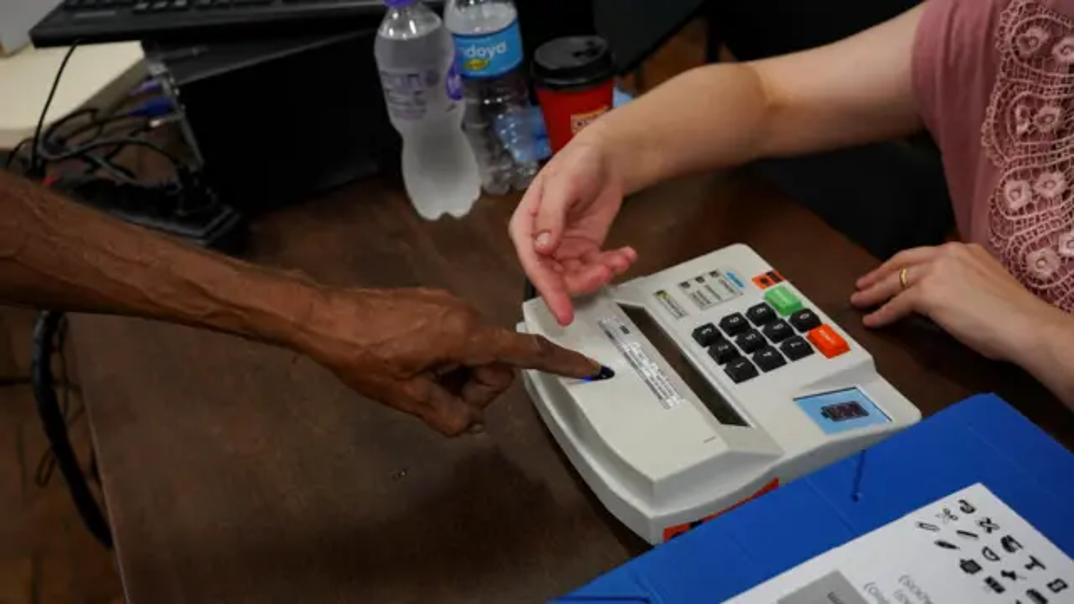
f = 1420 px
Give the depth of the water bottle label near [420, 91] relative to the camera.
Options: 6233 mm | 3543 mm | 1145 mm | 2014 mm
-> 1145 mm
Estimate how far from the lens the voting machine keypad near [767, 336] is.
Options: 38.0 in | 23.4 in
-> 38.0 in
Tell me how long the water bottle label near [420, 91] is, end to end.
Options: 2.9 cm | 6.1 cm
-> 6.1 cm
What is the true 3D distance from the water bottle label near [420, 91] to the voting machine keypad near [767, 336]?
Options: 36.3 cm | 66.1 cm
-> 36.3 cm
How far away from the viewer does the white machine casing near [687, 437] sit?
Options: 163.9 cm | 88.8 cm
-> 88.8 cm
